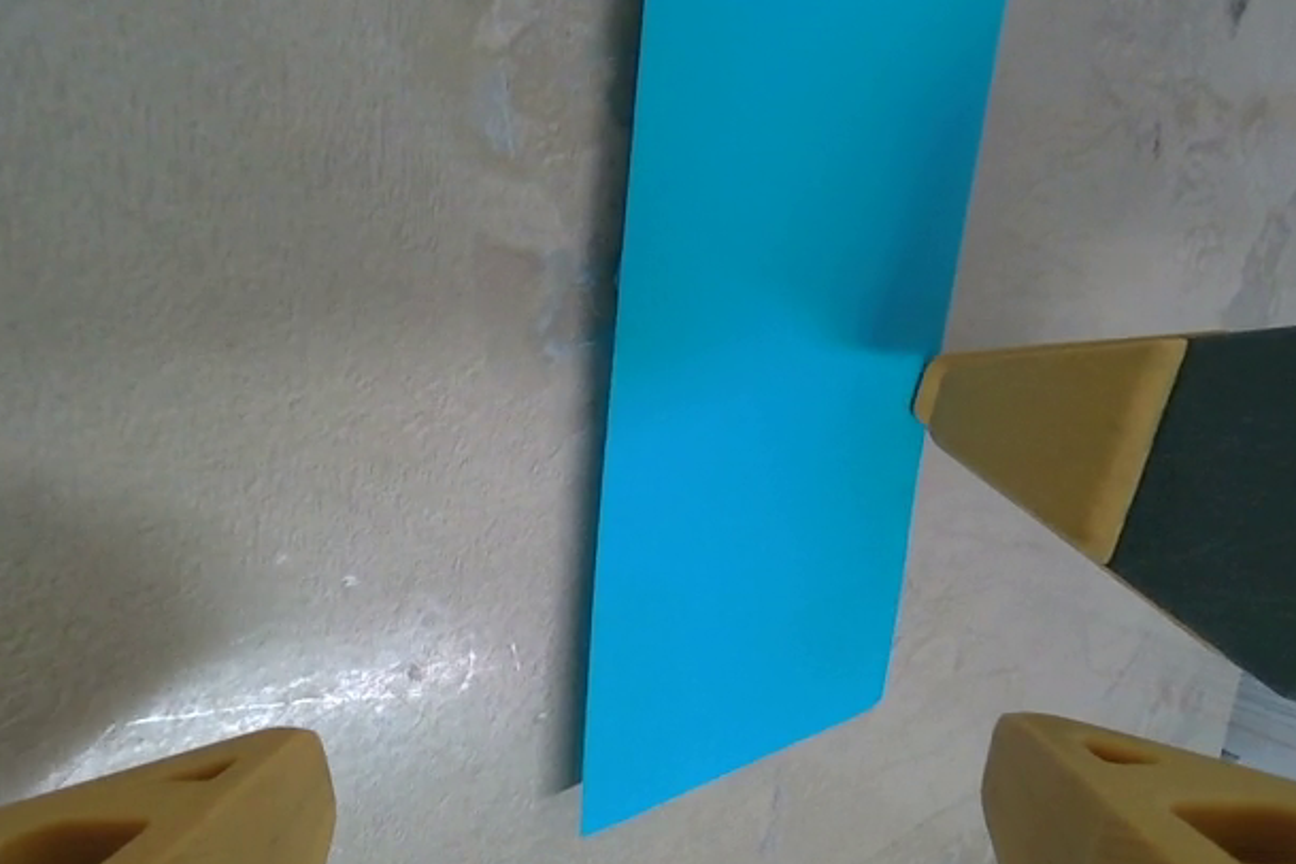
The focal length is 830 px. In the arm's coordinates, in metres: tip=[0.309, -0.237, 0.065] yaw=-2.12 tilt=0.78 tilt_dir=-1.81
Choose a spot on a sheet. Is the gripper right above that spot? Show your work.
Sheet: pixel (790, 354)
Spot straight below the gripper: (438, 622)
Gap right in the picture ≈ 0.079 m
Gap up in the picture ≈ 0.036 m
Picture right, in the arm's axes = (cos(yaw), sin(yaw)) = (cos(-2.12), sin(-2.12)) = (-0.522, -0.853)
Picture up, in the arm's axes = (-sin(yaw), cos(yaw)) = (0.853, -0.522)
Move = gap right × picture right + gap up × picture up = 0.079 × (-0.522, -0.853) + 0.036 × (0.853, -0.522) = (-0.011, -0.086) m
Target = tip + move = (0.309, -0.237) + (-0.011, -0.086) = (0.298, -0.323) m
Length of the move = √((-0.011)² + (-0.086)²) = 0.087 m
Lined up (within 0.02 m)? 0.087 ≥ 0.02, so no
